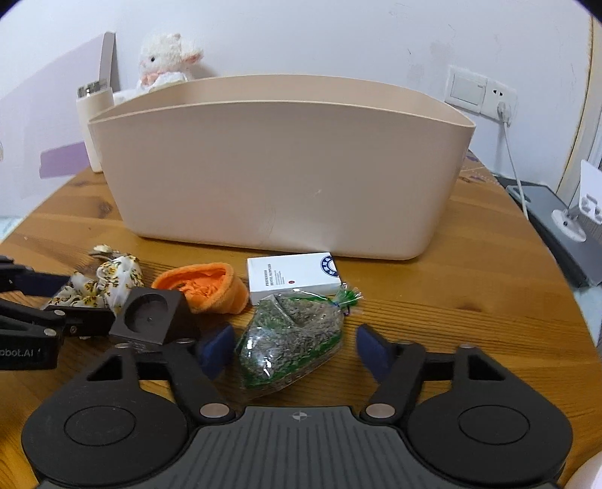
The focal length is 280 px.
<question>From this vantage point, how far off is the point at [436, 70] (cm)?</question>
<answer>41.3</answer>
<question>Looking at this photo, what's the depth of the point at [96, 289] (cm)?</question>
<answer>15.4</answer>
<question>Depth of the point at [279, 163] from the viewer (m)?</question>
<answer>0.152</answer>
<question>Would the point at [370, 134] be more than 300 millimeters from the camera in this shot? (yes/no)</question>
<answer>no</answer>
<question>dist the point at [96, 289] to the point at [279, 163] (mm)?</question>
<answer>148</answer>
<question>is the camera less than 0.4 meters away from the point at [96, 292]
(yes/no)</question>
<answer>yes</answer>
